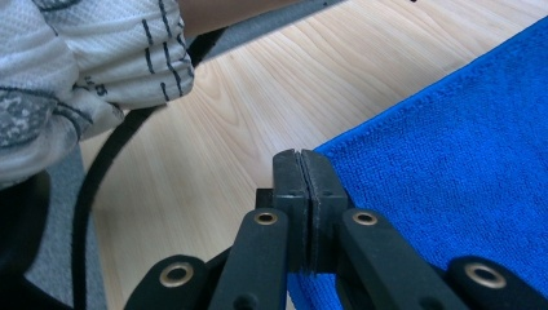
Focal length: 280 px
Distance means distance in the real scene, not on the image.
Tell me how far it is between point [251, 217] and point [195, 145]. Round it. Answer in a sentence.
They're about 18 centimetres apart.
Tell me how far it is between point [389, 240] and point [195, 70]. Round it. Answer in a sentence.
They're about 27 centimetres apart.
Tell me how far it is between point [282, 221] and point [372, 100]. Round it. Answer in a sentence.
They're about 20 centimetres apart.
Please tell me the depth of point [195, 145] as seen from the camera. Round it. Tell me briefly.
Roughly 23 centimetres from the viewpoint.
